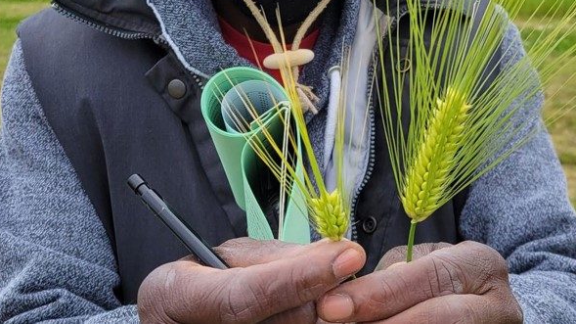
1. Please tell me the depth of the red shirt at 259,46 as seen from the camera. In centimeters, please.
130.6 centimeters
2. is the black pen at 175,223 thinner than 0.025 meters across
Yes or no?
yes
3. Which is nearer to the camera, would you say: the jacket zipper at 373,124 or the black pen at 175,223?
the black pen
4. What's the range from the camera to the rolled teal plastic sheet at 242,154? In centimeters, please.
107.8 centimeters
